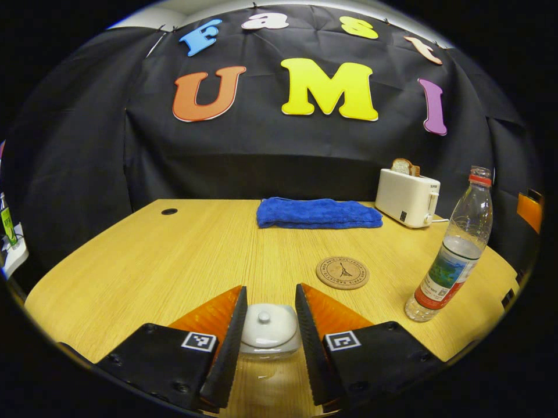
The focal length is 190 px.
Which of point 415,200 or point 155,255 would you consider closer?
point 155,255

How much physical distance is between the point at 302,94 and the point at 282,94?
68 millimetres

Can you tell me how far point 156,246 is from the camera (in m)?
0.32

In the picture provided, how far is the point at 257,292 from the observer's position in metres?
0.23

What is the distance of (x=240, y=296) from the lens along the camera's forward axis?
0.392 ft

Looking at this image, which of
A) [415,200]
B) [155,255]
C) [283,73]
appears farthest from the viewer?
[283,73]

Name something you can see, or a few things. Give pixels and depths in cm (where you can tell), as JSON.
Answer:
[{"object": "clear water bottle", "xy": [452, 256]}, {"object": "round cork coaster", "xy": [342, 273], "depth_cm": 26.0}, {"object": "side shelf", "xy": [11, 249]}, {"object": "folded blue towel", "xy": [318, 213], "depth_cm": 45.4}, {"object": "white toaster", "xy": [408, 198], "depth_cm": 41.2}, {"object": "wooden table", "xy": [159, 261], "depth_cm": 26.7}]

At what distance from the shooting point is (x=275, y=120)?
1.820 feet

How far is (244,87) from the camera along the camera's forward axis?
1.728 feet

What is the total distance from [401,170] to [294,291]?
497 mm

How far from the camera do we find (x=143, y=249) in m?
0.30

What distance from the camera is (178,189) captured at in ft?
2.12

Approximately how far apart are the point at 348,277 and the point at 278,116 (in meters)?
0.56

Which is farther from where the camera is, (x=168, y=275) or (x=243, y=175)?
(x=243, y=175)

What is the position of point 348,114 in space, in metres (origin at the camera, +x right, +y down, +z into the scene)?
(0.236, -0.362, 0.519)

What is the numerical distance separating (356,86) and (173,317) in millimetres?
816

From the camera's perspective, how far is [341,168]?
588 mm

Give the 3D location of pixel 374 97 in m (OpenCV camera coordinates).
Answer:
(0.339, -0.448, 0.479)
